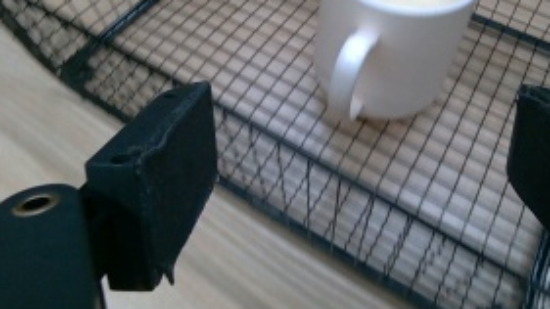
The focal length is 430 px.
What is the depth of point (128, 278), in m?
0.069
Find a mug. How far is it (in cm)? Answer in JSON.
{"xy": [400, 16], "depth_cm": 18.9}
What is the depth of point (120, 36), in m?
0.317
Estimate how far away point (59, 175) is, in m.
0.258
